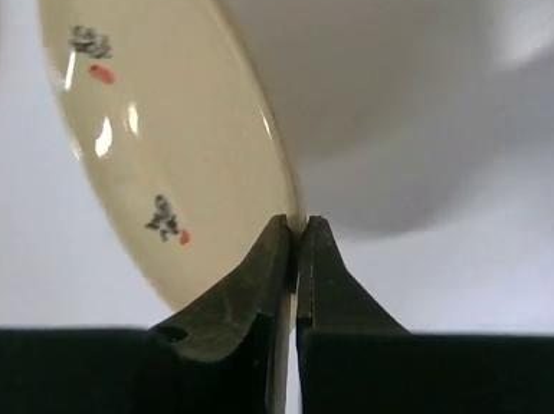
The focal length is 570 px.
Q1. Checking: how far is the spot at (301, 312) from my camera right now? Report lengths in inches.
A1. Approximately 3.4 inches.

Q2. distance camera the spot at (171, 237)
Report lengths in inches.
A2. Maybe 8.8 inches.

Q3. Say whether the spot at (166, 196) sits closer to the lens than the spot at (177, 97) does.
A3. no

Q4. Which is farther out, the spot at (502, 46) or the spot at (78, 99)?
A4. The spot at (78, 99) is the more distant one.

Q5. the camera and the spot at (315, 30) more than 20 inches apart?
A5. no

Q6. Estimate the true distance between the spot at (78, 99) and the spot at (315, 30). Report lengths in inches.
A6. 3.8 inches or so.

